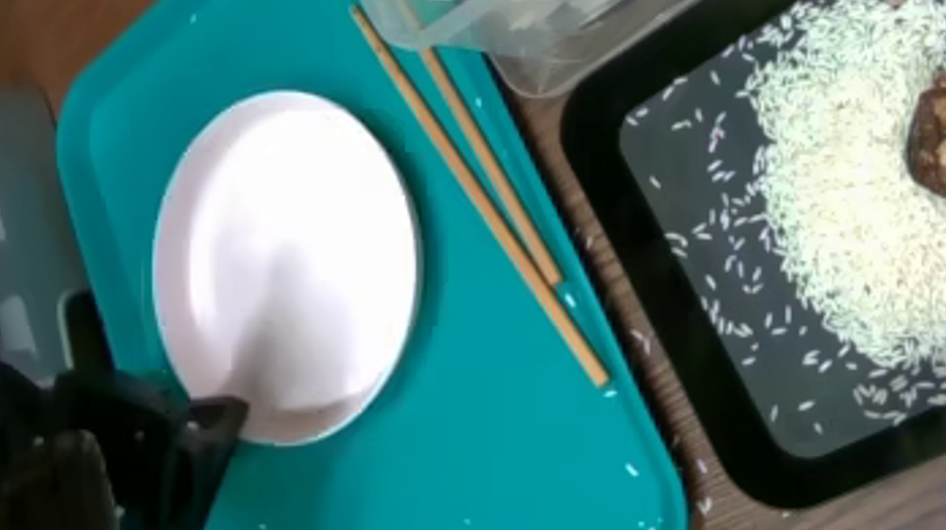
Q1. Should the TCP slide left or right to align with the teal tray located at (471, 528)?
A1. left

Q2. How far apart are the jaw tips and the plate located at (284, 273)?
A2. approximately 412 millimetres

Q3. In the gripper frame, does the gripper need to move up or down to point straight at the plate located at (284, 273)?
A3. down

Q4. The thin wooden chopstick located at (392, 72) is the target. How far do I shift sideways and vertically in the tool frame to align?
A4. left by 73 millimetres and down by 79 millimetres

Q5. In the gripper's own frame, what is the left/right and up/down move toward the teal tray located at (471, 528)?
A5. left by 28 millimetres and down by 262 millimetres

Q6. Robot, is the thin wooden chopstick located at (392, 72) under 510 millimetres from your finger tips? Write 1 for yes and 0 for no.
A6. 1

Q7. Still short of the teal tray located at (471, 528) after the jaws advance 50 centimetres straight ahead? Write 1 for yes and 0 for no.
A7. 0

